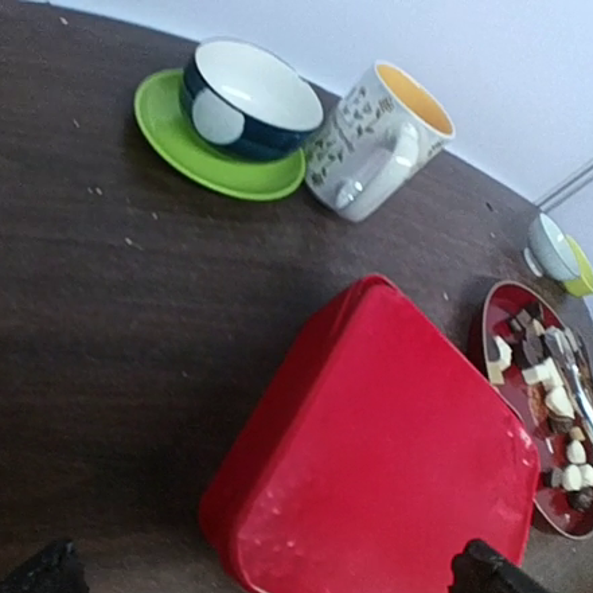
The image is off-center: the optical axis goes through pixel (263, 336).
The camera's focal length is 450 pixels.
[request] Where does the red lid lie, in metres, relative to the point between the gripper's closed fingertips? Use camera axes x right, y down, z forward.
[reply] (0.054, 0.005, 0.113)
